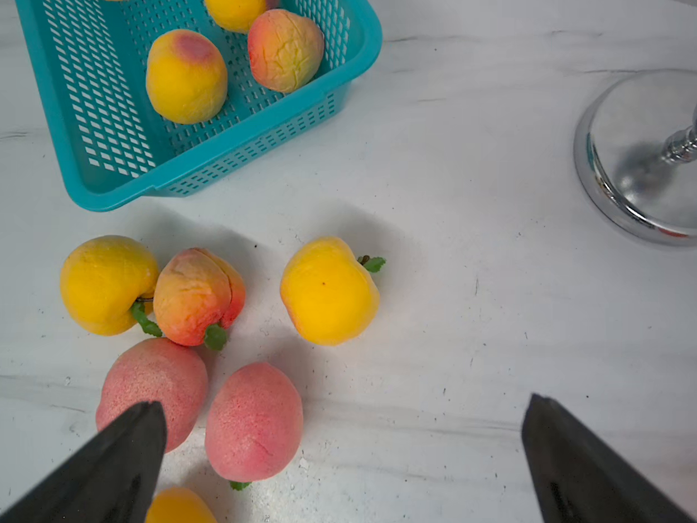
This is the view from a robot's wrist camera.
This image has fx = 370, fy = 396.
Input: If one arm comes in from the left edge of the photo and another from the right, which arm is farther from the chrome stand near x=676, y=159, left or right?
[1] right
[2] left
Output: 2
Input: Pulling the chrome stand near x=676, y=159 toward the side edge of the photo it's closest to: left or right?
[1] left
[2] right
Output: 2
